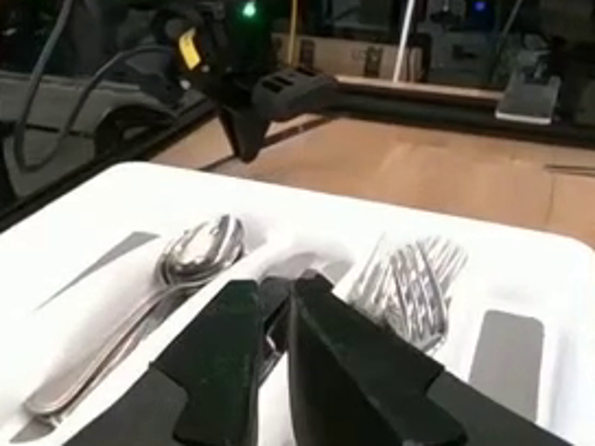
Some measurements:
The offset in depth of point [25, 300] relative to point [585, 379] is 8.5 cm.
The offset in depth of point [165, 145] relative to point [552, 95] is -10.3 cm.
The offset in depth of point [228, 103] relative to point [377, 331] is 43.9 cm.
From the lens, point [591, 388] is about 30.4 cm away.
